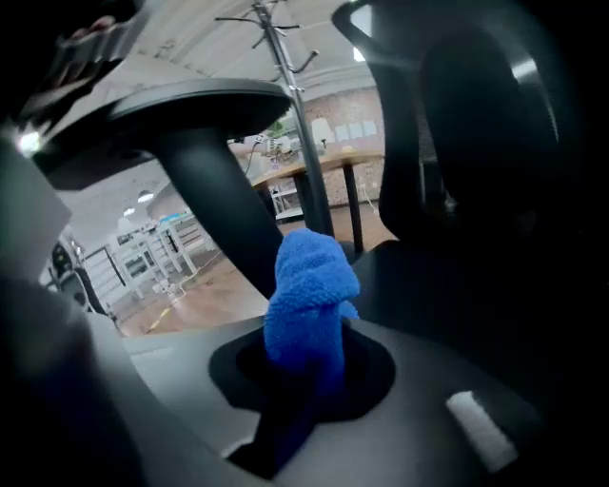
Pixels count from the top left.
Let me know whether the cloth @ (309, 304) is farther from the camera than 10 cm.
no
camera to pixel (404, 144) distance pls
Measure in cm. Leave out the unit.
13.6
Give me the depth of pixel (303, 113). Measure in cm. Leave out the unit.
37.6
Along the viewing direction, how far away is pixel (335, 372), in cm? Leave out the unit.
6.8
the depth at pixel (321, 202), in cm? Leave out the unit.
48.6
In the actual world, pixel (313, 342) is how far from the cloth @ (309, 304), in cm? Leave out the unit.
2.2
